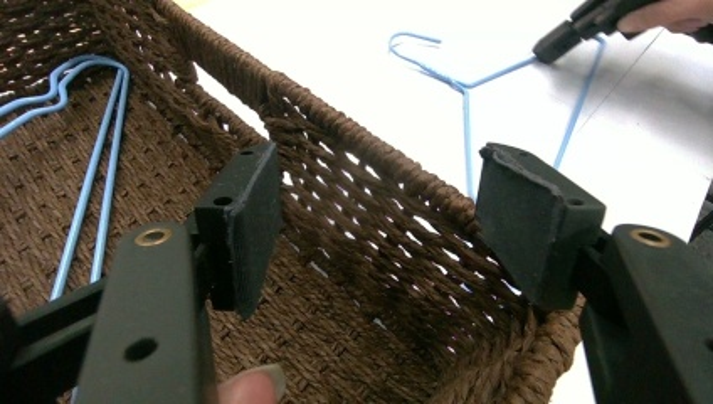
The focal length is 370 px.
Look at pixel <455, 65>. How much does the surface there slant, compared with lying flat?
0 deg

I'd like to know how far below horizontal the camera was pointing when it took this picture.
54 deg

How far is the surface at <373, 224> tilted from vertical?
10 deg

